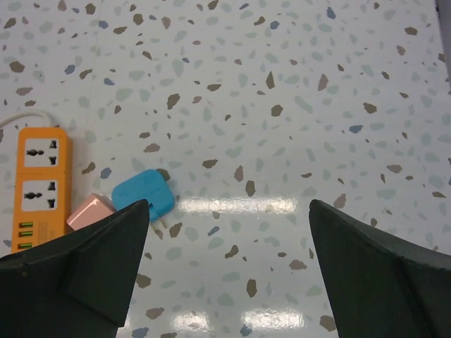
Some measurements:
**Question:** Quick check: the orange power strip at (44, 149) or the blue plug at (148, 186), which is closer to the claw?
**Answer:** the blue plug

